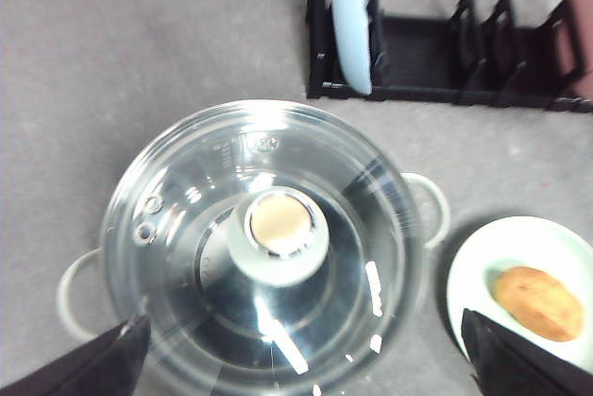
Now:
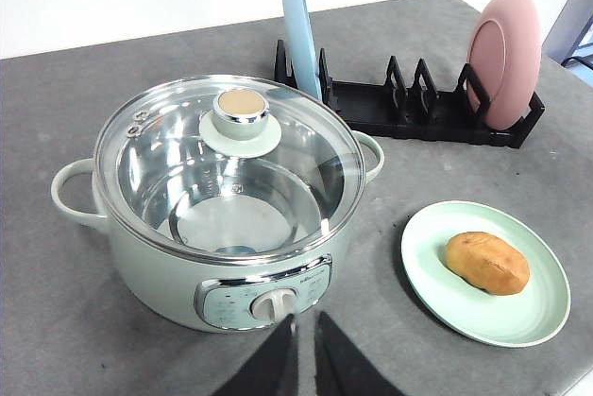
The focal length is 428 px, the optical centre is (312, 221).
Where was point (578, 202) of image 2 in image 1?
out of view
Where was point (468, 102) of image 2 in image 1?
[557, 53]
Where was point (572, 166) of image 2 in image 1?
out of view
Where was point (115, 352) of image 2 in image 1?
out of view
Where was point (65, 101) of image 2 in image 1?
[47, 63]
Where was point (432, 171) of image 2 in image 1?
[494, 157]
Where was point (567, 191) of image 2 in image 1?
out of view
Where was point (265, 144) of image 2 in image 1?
[307, 267]
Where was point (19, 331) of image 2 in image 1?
hidden
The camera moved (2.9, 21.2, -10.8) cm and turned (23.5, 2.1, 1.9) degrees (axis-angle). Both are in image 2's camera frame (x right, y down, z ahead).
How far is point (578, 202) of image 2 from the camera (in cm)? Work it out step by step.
Same point in image 1: out of view, so can't triangulate
Depth ≈ 64.8 cm
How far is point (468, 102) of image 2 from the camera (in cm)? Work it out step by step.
Same point in image 1: (557, 53)
Lens distortion: small
With the camera's turn undone = (557, 53) rotated by (-23.5, -2.1, -1.9) degrees = (518, 231)
Shift in y = 231 − 102 = 129 px
Pixels from centre = 231 − 221 = 10 px
Depth = (focal length × move down − pixels from centre × move ahead) ÷ shift = (428 × 21.2 − 10 × (-10.8)) ÷ 129 = (9073.6 − (-108)) ÷ 129 = 9181.6 ÷ 129 = 71.2 cm
